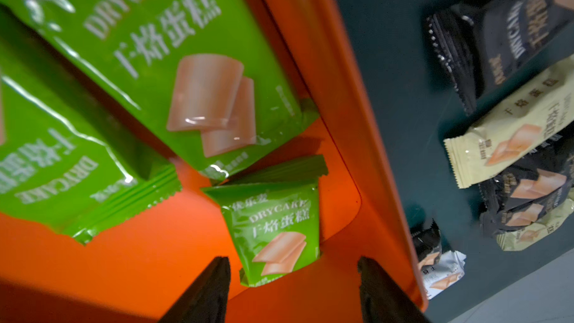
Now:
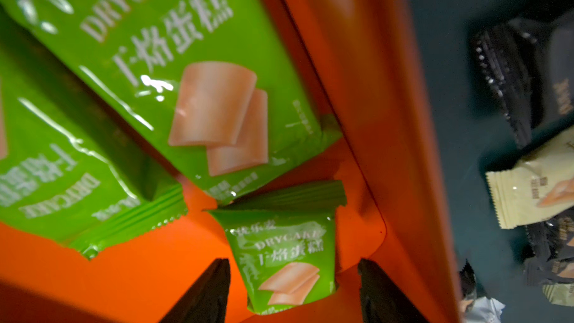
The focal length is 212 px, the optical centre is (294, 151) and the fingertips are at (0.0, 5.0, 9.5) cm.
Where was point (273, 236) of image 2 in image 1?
[265, 209]
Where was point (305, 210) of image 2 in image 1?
[292, 182]
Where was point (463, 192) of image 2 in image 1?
[427, 159]
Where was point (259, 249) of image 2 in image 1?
[252, 223]
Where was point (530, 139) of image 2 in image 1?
[475, 107]
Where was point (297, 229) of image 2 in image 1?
[286, 200]
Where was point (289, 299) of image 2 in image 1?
[280, 268]
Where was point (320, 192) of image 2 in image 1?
[305, 165]
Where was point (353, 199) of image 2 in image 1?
[333, 170]
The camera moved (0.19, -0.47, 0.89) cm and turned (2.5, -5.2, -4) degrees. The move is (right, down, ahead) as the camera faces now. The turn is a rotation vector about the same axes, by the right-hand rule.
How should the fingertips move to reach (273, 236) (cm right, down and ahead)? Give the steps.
In image 1: (265, 209)
Lens distortion: small
Without the rotation = (265, 209) rotated by (-2.5, 5.2, 4) degrees = (280, 217)
Shift in y = 217 - 236 = -19 px
Pixels from centre = 217 - 151 = 66 px
Depth = (focal length · move down - pixels from centre · move ahead) / shift = (212 · (-0.47) - 66 · 0.89) / (-19) = (-99.64 - 58.74) / (-19) = -158.38 / (-19) = 8.3 cm
Right of the camera ≈ -0.8 cm
Down from the camera ≈ 3.1 cm
From the fingertips = (right, down, depth) - fingertips = (-0.8, 3.1, 8.3) - (0.0, 5.0, 9.5) = (-0.8, -1.9, -1.2) cm
Between the fingers? no
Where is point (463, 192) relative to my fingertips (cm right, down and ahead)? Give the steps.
In image 1: (427, 159)
Lens distortion: small, but non-square pixels can throw off triangulation
Depth by eye ≈ 11.4 cm
Right of the camera = (x - centre x) · depth / focal length = (463 - 294) · 11.4 / 212 = 9.1 cm
Down from the camera = (y - centre y) · depth / focal length = (192 - 151) · 11.4 / 212 = 2.2 cm
From the fingertips = (right, down, depth) - fingertips = (9.1, 2.2, 11.4) - (0.0, 5.0, 9.5) = (9.1, -2.8, 1.9) cm
Between the fingers? no
